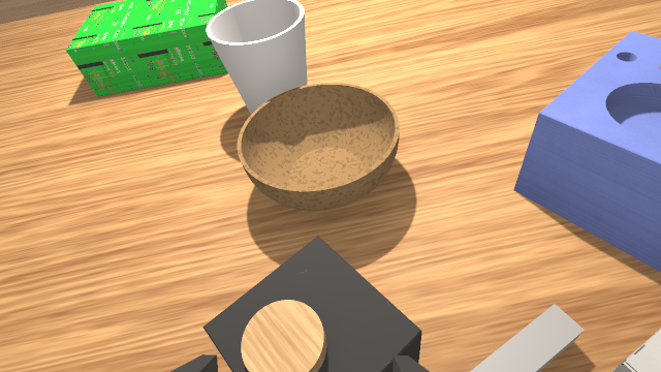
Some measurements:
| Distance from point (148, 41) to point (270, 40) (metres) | 0.17 m |
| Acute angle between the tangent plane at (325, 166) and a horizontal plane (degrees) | 0 degrees |
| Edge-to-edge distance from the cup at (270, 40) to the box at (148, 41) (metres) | 0.05 m |
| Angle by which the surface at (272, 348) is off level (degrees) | 0 degrees |
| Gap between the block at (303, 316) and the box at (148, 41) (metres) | 0.27 m |
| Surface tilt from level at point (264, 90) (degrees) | 82 degrees |
